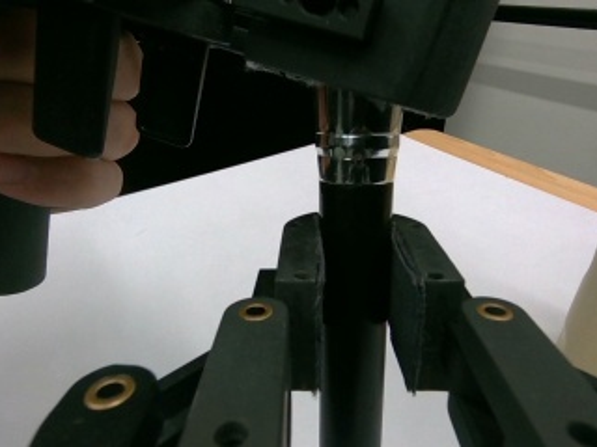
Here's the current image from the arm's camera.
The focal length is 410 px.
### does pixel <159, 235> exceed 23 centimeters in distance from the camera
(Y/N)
Y

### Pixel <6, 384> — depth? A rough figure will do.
23 centimeters

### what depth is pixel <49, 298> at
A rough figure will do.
29 centimeters

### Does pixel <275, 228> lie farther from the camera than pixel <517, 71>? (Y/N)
N

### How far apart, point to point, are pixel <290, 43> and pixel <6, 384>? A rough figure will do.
25 centimeters

